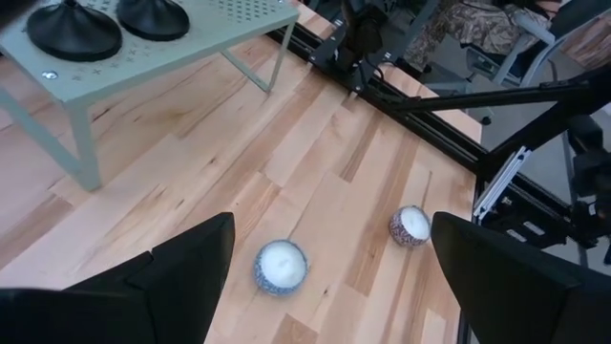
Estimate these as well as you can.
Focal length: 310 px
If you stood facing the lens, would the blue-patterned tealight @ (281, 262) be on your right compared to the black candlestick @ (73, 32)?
No.
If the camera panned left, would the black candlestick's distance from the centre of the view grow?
No.
